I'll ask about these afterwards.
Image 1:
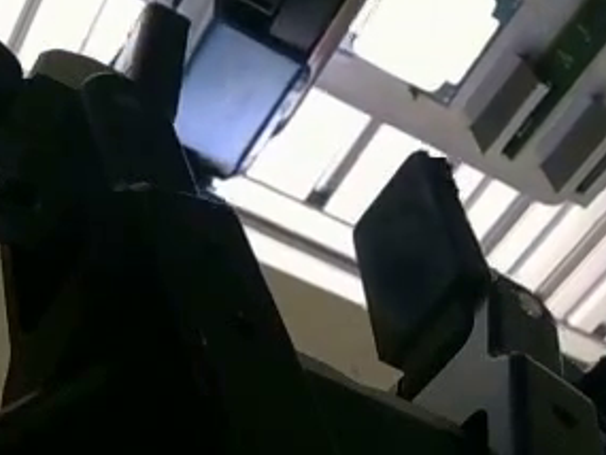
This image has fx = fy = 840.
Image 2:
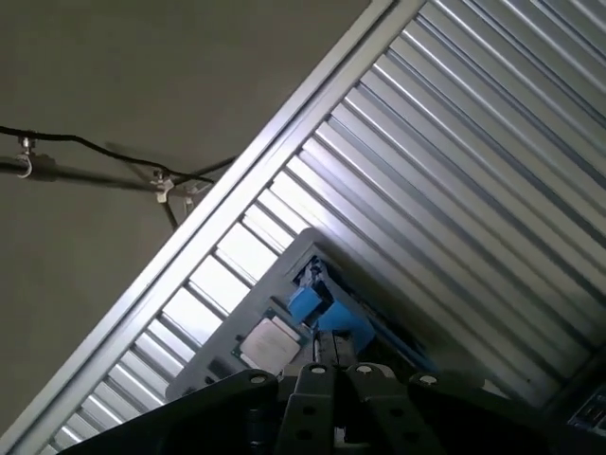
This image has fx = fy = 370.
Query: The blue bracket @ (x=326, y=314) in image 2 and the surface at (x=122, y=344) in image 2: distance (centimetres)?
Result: 25.9
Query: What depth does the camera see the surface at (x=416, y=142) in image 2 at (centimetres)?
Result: 33.5
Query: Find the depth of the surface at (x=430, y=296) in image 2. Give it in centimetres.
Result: 33.7
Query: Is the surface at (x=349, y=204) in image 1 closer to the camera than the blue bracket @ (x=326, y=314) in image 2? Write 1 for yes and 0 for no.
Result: 0
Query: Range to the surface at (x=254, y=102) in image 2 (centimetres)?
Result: 111.8
